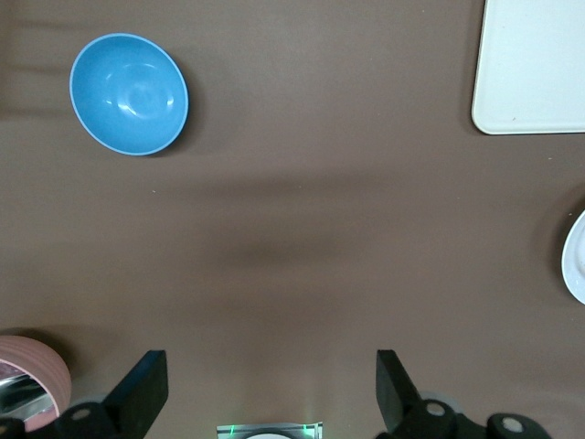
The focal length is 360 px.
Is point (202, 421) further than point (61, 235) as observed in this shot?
Yes

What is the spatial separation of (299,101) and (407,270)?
0.990 feet

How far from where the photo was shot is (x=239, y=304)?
560 mm

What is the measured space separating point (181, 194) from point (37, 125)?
8.07 inches

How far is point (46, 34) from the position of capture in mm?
433

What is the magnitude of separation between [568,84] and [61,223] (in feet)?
2.400

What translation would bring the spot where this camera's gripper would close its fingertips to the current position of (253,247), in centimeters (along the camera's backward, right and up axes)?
(-36.7, -5.2, 2.7)

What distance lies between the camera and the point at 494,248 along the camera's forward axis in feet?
1.796

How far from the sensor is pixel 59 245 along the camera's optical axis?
51.8 centimetres

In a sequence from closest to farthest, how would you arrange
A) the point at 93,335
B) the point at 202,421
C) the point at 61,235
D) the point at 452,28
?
1. the point at 452,28
2. the point at 61,235
3. the point at 93,335
4. the point at 202,421

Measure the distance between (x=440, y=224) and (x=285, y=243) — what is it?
0.234 metres

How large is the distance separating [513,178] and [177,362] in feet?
1.970

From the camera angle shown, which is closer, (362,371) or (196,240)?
(196,240)

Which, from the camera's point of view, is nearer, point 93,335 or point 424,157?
point 424,157

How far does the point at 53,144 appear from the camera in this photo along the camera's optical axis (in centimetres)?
47.4

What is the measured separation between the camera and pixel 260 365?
598 millimetres

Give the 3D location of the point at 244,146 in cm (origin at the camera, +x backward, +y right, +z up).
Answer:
(-48.4, -7.0, 10.5)

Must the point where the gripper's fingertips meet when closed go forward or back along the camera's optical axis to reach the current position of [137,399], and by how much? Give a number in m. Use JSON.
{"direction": "back", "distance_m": 0.041}

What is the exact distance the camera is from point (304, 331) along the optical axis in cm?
58.1

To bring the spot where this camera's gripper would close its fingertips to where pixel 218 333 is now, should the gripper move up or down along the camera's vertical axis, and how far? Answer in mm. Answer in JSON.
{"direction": "down", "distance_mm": 116}

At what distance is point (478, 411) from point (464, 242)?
1.132 ft

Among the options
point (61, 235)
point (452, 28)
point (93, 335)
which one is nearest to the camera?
point (452, 28)

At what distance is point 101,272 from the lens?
534 millimetres

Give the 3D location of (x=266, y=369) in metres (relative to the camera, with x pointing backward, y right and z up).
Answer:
(-0.601, -0.049, -0.248)

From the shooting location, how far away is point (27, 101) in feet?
1.495

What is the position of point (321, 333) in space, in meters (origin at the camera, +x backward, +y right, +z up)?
(-0.583, 0.043, -0.181)

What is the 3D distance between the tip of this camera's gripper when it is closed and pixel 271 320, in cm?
41.9
